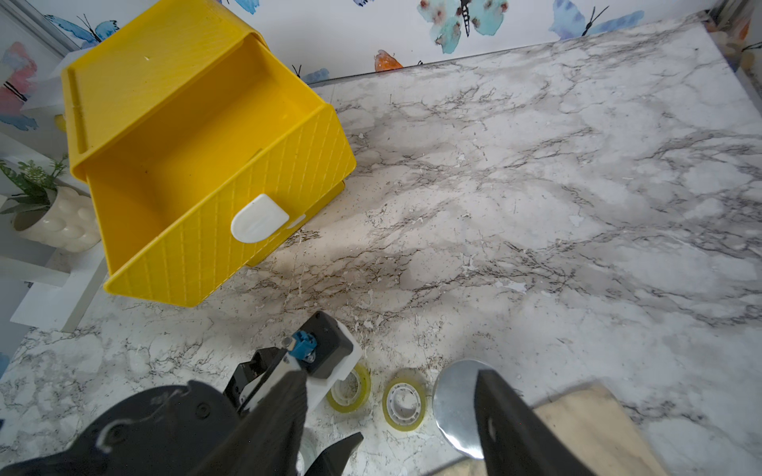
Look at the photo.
1. Compute the up-down displacement of the yellow-green tape roll at pixel column 350, row 390 from the gripper's pointing axis in the tool frame.
0.194m down
2. right shift needed to reach the yellow-green tape roll at pixel column 350, row 390?
Nope
3. if the hand moves 0.2m straight ahead, does it still fall short of the yellow-green tape roll at pixel column 350, row 390
Nope
